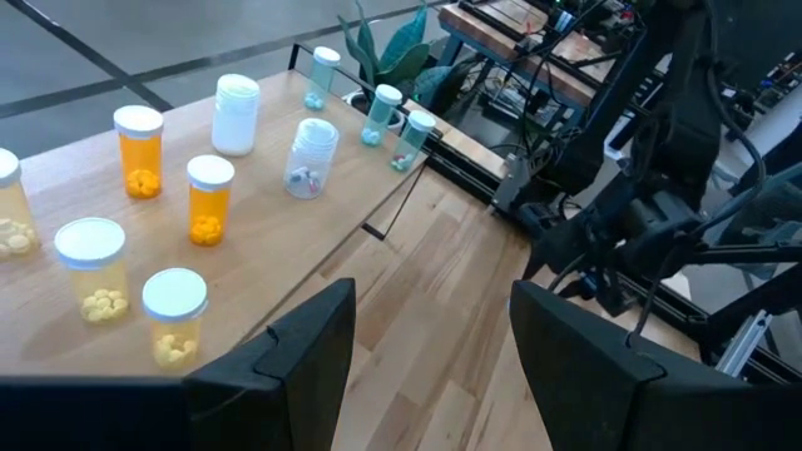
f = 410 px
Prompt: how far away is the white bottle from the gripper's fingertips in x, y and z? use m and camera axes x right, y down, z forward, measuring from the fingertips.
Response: [-0.146, -0.112, 0.217]

